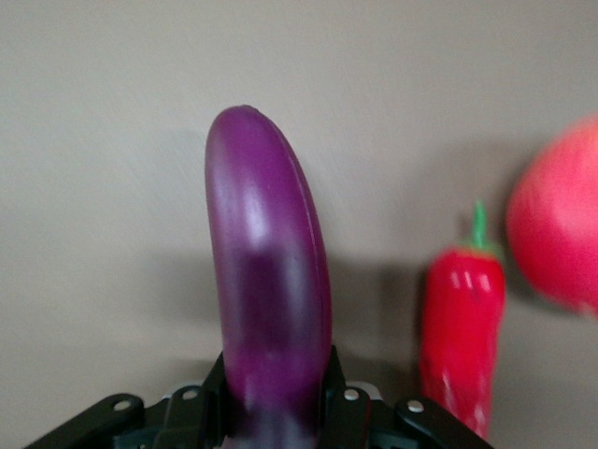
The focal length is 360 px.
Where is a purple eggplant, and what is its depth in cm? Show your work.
Location: (264, 226)
Opposite edges: (217, 282), (326, 271)
Size in the image = √((326 − 217)² + (282 − 271)²) = 110 px
Actual size ≈ 3.5 cm
Depth = focal length × actual size ÷ size in the image = 360 × 3.5 ÷ 110 = 11.5 cm
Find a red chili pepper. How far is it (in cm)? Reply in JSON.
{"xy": [463, 304], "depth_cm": 15.0}
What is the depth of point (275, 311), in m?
0.107
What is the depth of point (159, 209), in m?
0.169
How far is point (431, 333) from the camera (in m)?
0.157
